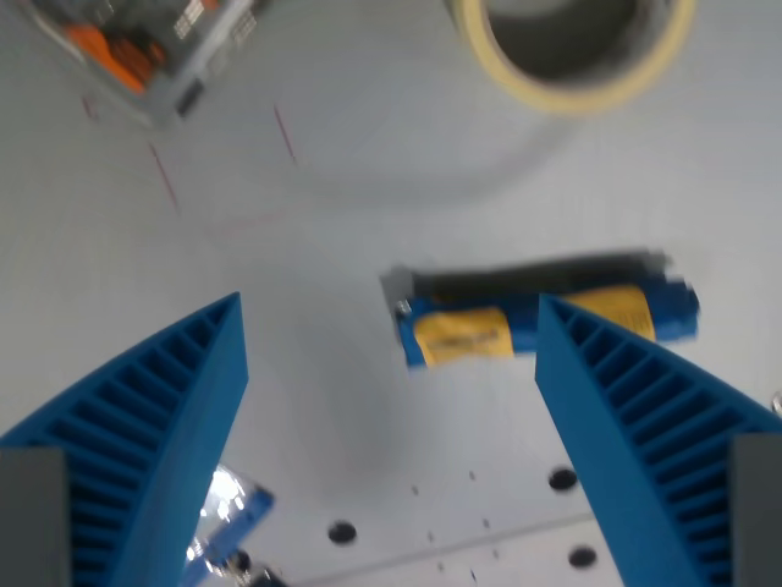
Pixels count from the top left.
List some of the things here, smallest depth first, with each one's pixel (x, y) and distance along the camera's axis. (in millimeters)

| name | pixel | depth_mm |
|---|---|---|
| masking tape roll | [646, 44] | 318 |
| clear plastic box | [198, 39] | 342 |
| blue and yellow tube | [431, 333] | 382 |

